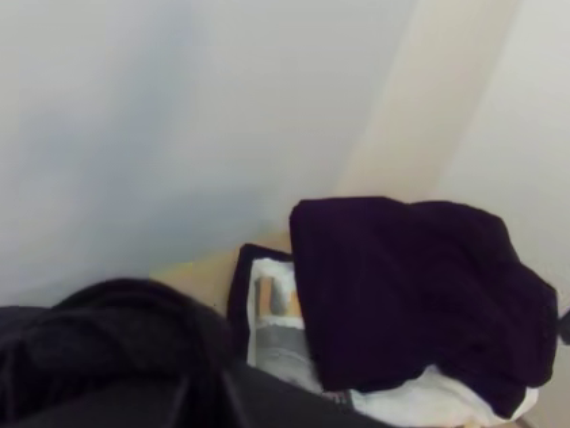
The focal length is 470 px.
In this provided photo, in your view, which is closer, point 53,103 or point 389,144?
point 53,103

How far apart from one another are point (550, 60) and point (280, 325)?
1545 mm

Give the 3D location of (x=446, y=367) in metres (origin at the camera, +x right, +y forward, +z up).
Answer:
(0.144, 0.375, -0.129)

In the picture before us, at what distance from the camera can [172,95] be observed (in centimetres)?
44.2

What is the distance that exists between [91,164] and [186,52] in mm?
141

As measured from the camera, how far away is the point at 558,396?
1440 millimetres

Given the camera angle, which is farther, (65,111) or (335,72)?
(335,72)

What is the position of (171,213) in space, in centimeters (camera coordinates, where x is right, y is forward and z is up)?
(-13.4, 54.1, 0.1)

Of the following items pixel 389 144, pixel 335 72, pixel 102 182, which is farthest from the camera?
pixel 389 144

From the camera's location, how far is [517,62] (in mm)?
1467

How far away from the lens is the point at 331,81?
2.229ft

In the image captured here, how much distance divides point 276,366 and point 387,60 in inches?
24.60

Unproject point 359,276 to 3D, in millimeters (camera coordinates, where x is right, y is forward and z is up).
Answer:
(58, 354, -47)

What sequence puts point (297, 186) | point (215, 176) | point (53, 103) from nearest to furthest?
point (53, 103)
point (215, 176)
point (297, 186)

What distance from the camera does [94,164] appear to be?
405 mm

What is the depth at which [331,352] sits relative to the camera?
32.2 cm

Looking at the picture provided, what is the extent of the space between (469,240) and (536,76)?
1.365m

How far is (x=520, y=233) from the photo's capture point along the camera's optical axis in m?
1.569

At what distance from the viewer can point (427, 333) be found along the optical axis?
13.23 inches

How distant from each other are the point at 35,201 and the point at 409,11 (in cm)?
68.8

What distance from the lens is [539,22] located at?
1.380 metres

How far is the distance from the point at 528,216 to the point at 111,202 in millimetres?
1525

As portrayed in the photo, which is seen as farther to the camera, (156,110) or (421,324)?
(156,110)
